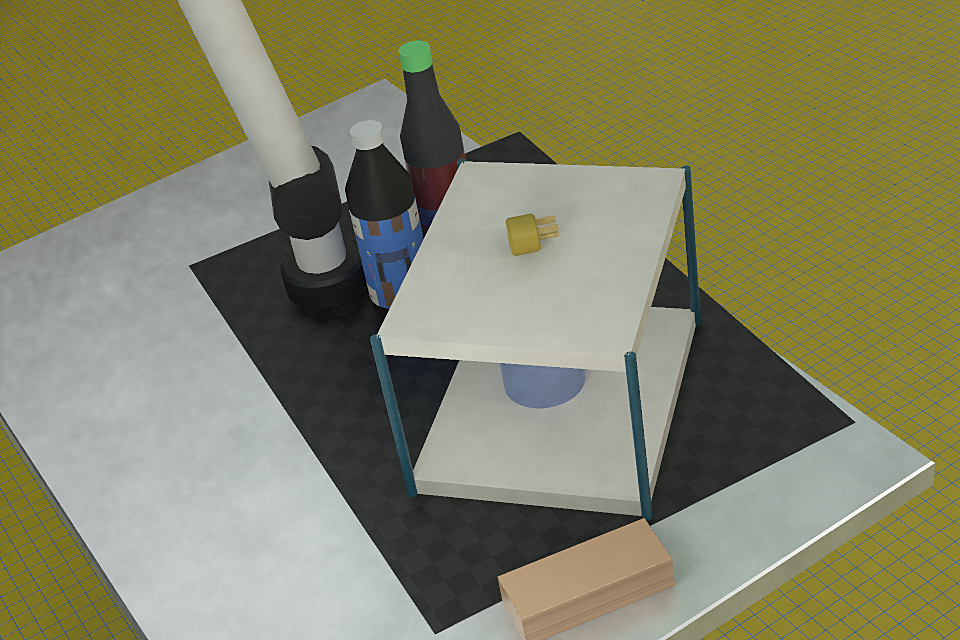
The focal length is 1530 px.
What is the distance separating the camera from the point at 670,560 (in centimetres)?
117.3

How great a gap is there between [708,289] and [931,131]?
606 mm

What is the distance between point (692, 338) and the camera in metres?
1.418

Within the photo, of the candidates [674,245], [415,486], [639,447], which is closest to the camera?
[639,447]

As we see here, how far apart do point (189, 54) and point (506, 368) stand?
236.2 cm

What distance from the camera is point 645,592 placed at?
1183mm

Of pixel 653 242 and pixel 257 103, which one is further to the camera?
pixel 257 103

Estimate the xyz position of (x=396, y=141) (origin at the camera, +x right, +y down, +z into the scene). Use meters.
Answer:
(-0.096, -0.206, 1.763)

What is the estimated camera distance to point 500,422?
1.341m

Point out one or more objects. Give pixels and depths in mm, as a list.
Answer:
- block [586,581]: 1166 mm
- plug [529,232]: 1243 mm

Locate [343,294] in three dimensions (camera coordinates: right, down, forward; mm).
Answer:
(-136, -25, 1523)

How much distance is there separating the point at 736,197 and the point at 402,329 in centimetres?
165.9

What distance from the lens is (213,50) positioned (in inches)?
53.56

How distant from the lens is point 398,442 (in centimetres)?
126.9

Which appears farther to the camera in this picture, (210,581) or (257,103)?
(257,103)

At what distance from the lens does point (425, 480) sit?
1298 mm

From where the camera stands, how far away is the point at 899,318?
2445mm

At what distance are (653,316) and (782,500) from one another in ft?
0.813
